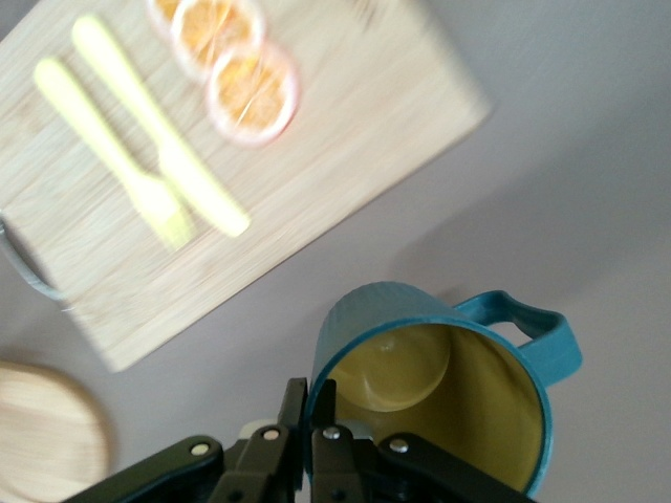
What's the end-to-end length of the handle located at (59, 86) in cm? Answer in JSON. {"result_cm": 10.0}
